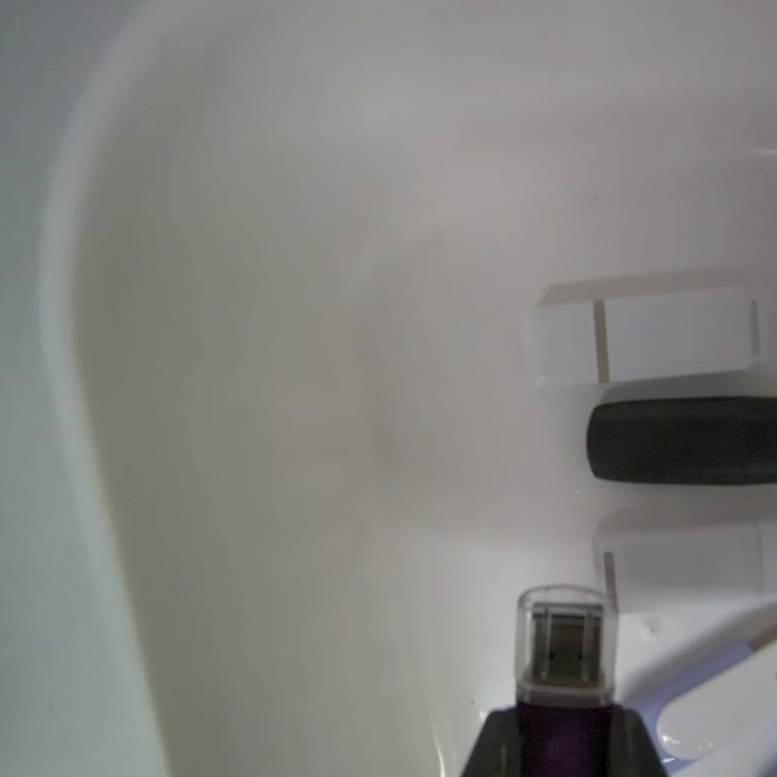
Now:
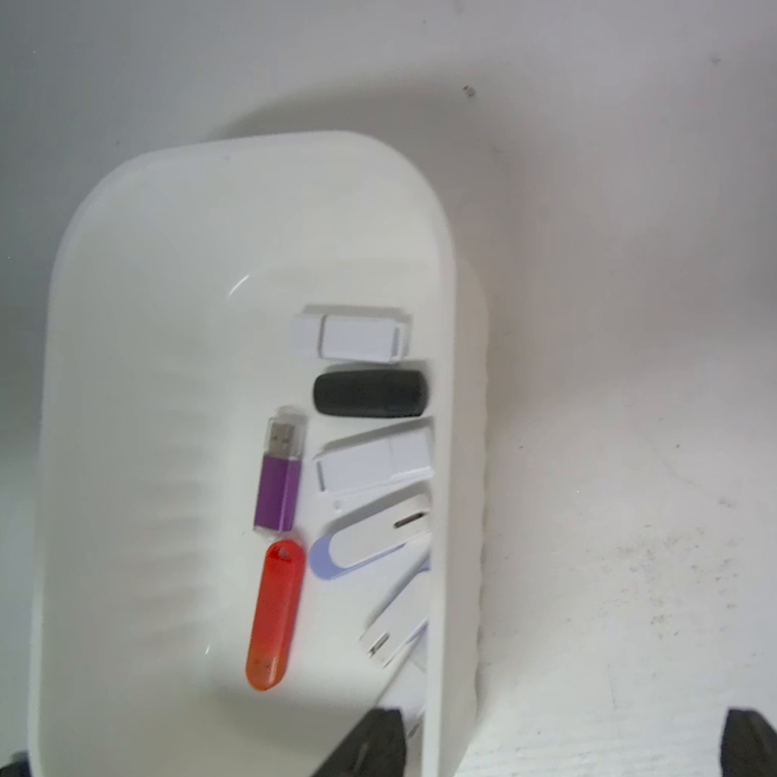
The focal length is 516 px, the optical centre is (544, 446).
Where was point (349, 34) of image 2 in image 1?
out of view
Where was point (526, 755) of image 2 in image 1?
out of view
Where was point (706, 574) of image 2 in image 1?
out of view
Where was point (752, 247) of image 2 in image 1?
out of view
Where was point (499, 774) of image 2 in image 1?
out of view
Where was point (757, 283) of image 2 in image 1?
out of view
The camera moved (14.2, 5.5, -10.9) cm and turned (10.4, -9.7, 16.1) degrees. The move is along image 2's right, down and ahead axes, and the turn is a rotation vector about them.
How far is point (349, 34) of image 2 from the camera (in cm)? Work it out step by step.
Same point in image 1: out of view, so can't triangulate
Depth by eye: about 23.7 cm
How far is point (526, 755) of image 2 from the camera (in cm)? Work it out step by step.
Same point in image 1: out of view, so can't triangulate
Depth by eye: about 21.3 cm
